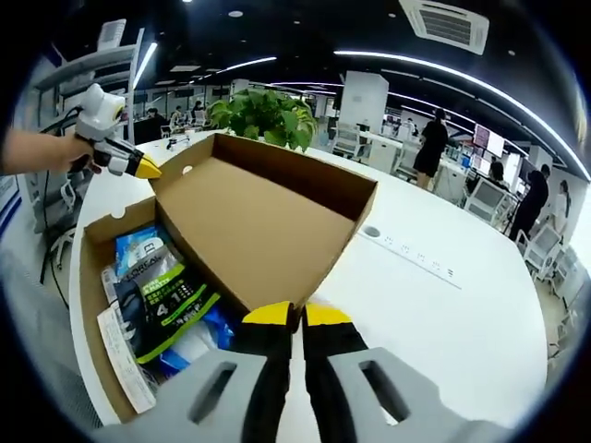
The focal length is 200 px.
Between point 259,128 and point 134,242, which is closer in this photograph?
point 134,242

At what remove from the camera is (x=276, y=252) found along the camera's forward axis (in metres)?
0.18

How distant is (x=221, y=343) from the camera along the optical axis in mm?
138

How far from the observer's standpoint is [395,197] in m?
0.63

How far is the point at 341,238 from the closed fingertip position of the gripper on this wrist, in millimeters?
74

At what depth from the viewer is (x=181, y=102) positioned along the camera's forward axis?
474.1 cm

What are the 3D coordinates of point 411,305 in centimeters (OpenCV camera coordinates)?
(18.3, 13.9, 24.8)

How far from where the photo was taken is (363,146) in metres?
3.01

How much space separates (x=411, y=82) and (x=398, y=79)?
38.6 centimetres

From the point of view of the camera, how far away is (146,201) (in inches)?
10.03

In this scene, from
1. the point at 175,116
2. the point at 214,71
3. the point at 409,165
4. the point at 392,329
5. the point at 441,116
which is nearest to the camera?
the point at 392,329

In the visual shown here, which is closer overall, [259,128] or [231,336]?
[231,336]

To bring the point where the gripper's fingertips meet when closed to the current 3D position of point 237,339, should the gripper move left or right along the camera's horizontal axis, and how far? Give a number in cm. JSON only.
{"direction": "left", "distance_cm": 3.7}

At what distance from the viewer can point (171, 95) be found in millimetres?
4407

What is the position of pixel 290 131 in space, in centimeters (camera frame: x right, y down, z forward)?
(-1.8, -26.8, 56.1)

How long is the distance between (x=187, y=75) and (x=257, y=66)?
2342 millimetres

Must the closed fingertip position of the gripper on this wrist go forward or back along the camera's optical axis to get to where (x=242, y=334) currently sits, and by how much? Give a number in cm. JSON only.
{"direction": "back", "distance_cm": 5.4}

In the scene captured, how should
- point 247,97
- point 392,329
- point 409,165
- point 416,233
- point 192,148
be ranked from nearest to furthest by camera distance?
1. point 392,329
2. point 192,148
3. point 416,233
4. point 247,97
5. point 409,165

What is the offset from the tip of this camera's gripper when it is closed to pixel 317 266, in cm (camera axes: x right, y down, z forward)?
(0.7, -1.2, 4.2)

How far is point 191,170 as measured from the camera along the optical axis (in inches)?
11.90

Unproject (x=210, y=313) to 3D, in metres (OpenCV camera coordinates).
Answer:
(-0.080, 0.088, 0.152)

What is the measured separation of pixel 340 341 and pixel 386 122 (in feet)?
20.11

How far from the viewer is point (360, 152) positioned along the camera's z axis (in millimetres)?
3100

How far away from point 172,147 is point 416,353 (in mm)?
1283

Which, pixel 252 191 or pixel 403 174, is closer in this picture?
pixel 252 191

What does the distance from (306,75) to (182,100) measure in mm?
4113

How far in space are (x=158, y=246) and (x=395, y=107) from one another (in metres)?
6.71
